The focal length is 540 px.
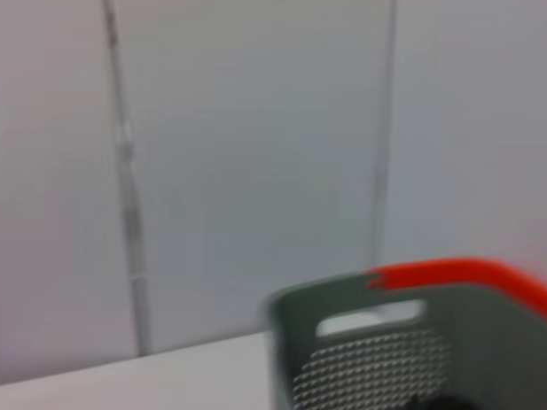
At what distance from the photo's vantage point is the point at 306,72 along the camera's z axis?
705mm

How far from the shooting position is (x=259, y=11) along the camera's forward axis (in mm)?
666

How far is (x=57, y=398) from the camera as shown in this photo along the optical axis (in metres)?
0.664

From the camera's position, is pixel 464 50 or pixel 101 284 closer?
pixel 464 50

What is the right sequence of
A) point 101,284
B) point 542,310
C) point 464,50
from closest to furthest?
point 542,310, point 464,50, point 101,284

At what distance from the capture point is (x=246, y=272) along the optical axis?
76.4 centimetres

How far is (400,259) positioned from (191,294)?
0.981 ft

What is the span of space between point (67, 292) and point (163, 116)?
26.0 centimetres

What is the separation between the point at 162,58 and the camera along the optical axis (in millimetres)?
652

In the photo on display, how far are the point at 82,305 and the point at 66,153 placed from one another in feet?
0.667

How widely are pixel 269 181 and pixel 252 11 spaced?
0.220 meters

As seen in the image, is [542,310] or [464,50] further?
[464,50]

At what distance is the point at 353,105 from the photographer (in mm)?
738

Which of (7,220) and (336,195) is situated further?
(336,195)

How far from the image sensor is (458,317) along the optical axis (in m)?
0.556

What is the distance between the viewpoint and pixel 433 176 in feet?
2.186

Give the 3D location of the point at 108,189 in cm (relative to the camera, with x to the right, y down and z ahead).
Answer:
(-20.7, -2.0, 67.8)

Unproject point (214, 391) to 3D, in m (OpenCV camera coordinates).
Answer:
(-0.072, 0.230, 0.665)

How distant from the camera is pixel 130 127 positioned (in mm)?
665

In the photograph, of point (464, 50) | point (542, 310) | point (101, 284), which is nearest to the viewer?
point (542, 310)

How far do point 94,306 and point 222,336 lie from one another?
0.603ft

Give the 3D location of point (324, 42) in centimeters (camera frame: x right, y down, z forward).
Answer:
(6.6, -21.1, 70.0)

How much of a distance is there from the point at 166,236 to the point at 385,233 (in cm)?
31.4
